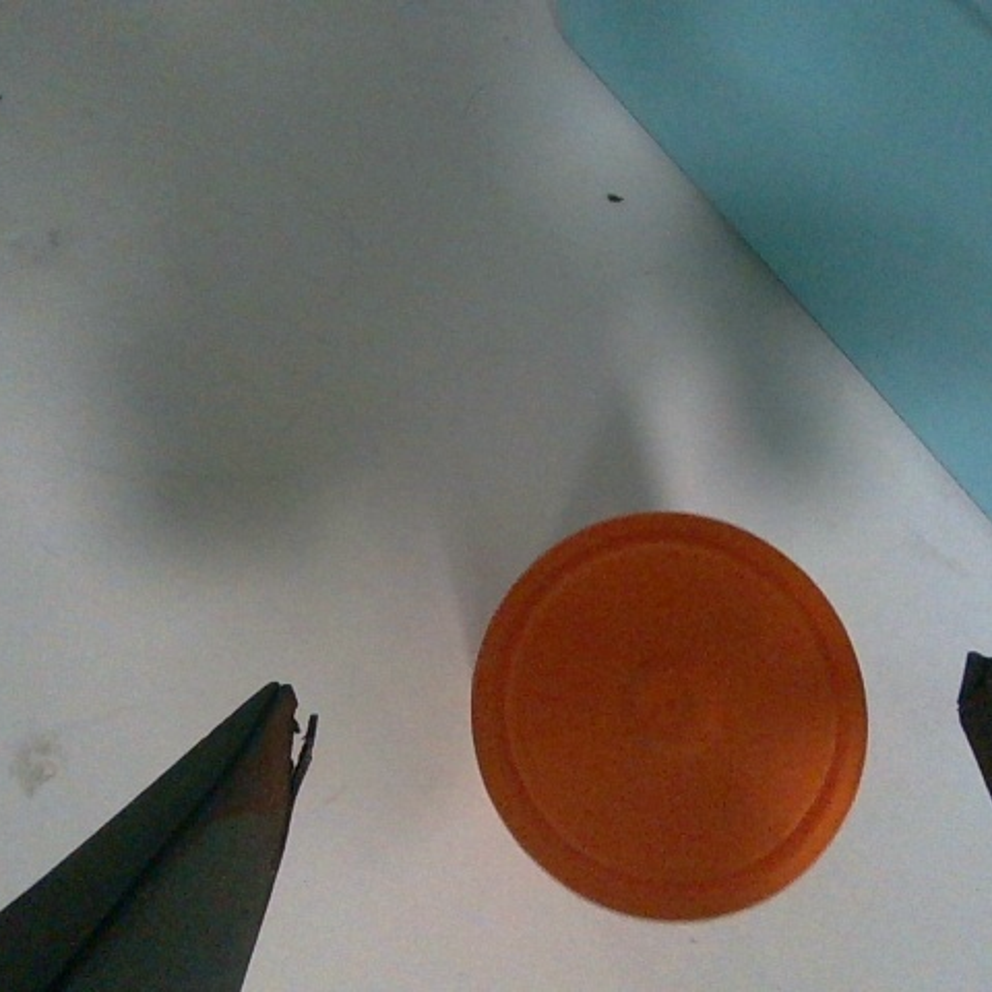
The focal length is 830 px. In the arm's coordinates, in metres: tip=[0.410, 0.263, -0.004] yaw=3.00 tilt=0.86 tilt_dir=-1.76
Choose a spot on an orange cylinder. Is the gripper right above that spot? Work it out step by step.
Orange cylinder: at (670, 716)
Going straight down, the gripper lands at: (594, 690)
Gap right in the picture ≈ 0.007 m
Gap up in the picture ≈ -0.004 m
Picture right, in the arm's axes = (cos(yaw), sin(yaw)) = (cos(3.00), sin(3.00)) = (-0.990, 0.141)
Picture up, in the arm's axes = (-sin(yaw), cos(yaw)) = (-0.141, -0.990)
Move = gap right · picture right + gap up · picture up = 0.007 · (-0.990, 0.141) + (-0.004) · (-0.141, -0.990) = (-0.006, 0.005) m
Target = tip + move = (0.410, 0.263) + (-0.006, 0.005) = (0.404, 0.268) m
Distance to move = √((-0.006)² + 0.005²) = 0.008 m
Lined up (within 0.02 m)? 0.008 < 0.02, so yes
